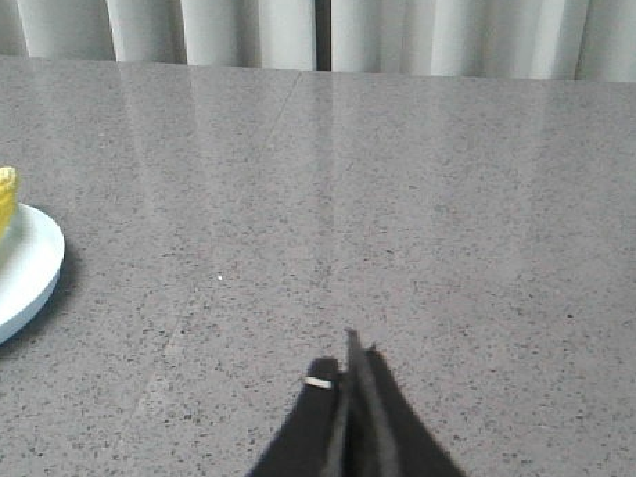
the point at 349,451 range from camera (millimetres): 91
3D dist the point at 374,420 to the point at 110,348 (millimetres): 336
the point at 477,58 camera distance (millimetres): 777
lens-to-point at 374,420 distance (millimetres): 90
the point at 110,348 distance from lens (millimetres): 398
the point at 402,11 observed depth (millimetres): 761
